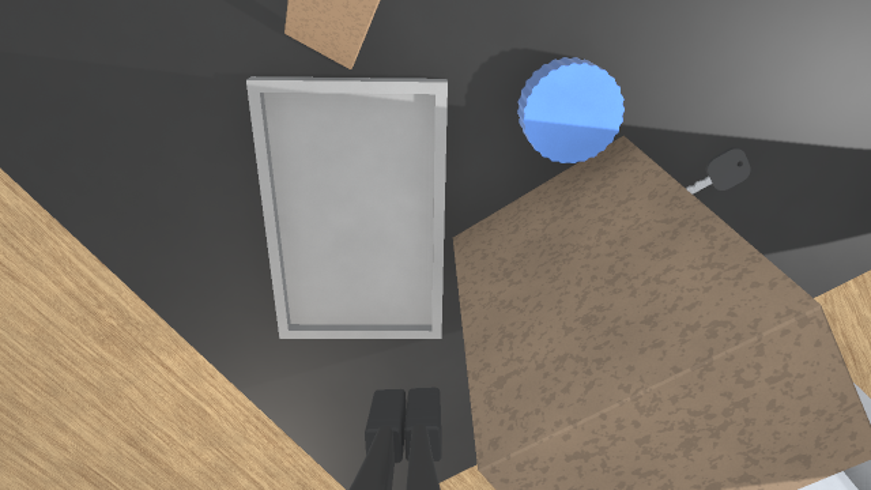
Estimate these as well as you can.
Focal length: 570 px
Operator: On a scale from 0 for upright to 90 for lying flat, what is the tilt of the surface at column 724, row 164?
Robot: 89°
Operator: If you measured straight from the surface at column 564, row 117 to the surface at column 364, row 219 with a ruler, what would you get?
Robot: 0.150 m
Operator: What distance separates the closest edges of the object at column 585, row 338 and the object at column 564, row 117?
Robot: 0.008 m
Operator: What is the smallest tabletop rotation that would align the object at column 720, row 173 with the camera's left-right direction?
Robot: 33°
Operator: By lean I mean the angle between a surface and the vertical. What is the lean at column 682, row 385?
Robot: 90°
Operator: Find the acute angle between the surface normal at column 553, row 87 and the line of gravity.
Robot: 0°
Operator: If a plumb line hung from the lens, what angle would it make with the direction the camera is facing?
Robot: 26°
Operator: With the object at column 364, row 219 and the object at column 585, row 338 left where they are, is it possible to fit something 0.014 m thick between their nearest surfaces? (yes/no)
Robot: no
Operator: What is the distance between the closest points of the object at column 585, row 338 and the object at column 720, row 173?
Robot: 0.008 m
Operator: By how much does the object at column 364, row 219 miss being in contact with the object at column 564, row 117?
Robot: 0.046 m
